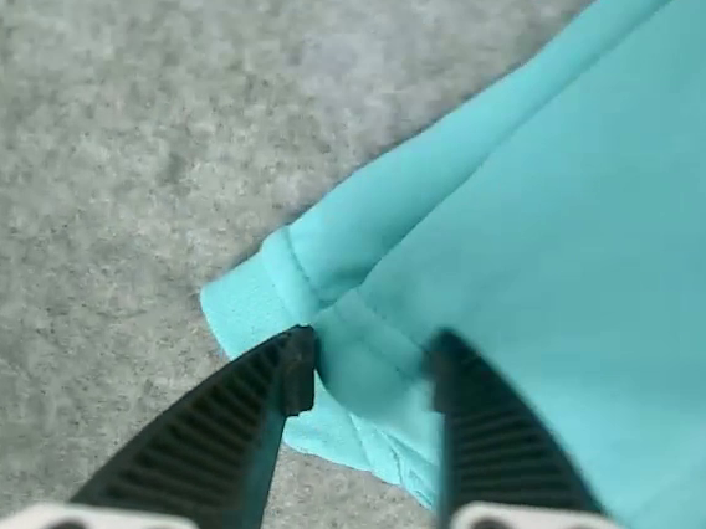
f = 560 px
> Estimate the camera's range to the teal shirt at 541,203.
13.0 cm.
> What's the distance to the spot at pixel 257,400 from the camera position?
10.6 cm.
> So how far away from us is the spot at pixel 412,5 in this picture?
12.5 cm.
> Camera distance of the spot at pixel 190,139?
13.7 cm.
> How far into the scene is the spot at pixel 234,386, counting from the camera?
10.8 cm.
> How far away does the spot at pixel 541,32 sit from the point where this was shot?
12.6 cm.
